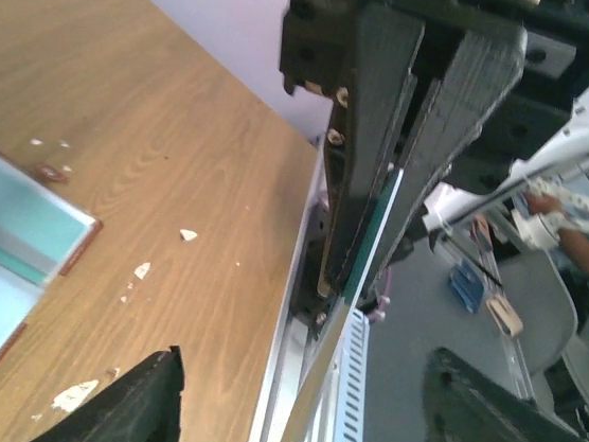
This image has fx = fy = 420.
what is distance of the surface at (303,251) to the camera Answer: 51.4 centimetres, roughly.
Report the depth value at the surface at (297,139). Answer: Close to 67.4 centimetres.
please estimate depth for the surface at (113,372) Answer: I'd say 28.9 centimetres.
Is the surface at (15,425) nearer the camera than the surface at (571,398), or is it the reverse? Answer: The closer one is the surface at (15,425).
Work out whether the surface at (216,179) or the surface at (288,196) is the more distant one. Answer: The surface at (288,196) is more distant.
